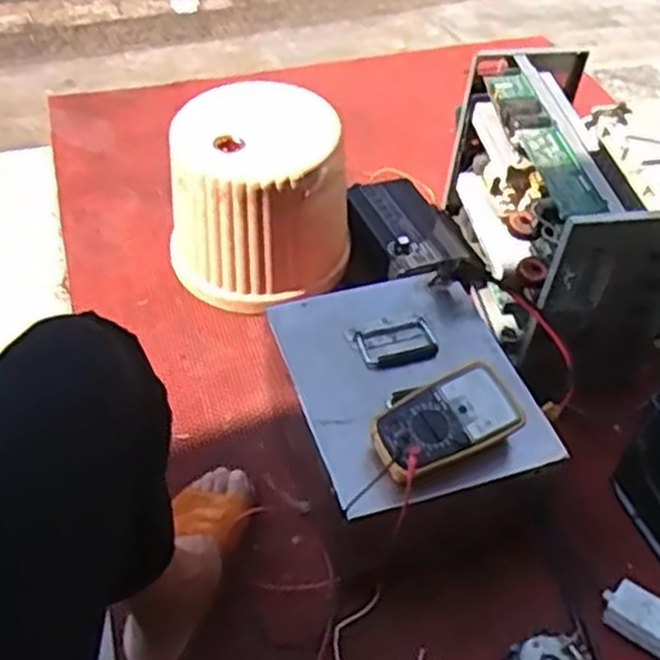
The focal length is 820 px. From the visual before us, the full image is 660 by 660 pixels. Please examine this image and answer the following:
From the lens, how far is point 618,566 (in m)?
1.001

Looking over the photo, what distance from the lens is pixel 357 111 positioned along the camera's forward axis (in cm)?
170.8

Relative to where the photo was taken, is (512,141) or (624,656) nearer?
(624,656)

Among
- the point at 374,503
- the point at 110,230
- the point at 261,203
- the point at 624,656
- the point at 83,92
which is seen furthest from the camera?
the point at 83,92

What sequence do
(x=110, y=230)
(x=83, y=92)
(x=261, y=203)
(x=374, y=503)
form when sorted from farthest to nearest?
(x=83, y=92)
(x=110, y=230)
(x=261, y=203)
(x=374, y=503)

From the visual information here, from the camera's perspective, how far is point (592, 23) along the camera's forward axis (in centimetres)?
195.2

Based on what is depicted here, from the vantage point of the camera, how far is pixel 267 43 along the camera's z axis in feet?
6.055

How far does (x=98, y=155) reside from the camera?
1.483 meters

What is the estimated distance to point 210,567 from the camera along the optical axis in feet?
2.895

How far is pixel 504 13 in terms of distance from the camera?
196.3 centimetres

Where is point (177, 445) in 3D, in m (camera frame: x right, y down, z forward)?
(-0.207, 0.155, 1.113)

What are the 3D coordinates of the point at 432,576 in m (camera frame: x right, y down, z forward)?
(0.119, 0.287, 0.985)

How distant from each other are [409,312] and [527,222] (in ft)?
0.777

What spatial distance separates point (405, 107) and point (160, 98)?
512 mm

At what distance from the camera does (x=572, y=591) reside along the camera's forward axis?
0.990m

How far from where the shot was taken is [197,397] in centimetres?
115.4

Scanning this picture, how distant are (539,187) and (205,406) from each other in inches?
21.66

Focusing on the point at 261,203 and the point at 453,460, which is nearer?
the point at 453,460

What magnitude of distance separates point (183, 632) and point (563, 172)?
702 mm

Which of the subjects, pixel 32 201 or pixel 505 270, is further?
pixel 32 201

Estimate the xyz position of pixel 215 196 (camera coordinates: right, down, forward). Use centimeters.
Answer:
(-15.7, -18.4, 111.3)

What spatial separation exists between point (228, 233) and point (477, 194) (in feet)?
1.322

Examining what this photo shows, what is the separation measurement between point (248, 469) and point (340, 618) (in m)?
0.218
